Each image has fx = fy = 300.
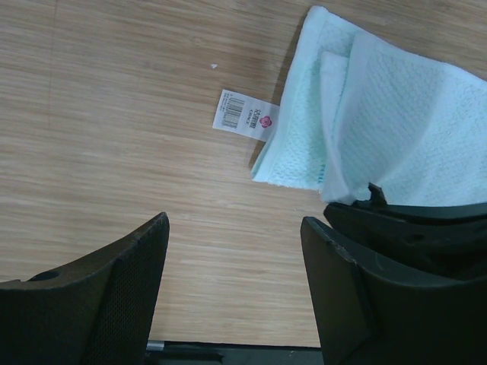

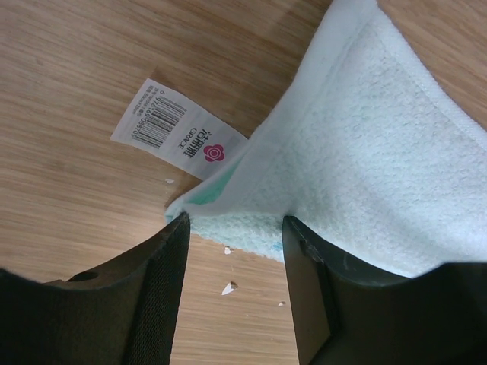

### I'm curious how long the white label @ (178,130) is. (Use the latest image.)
Approx. 4.6 centimetres.

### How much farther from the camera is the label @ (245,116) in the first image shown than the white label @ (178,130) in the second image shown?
10.8 centimetres.

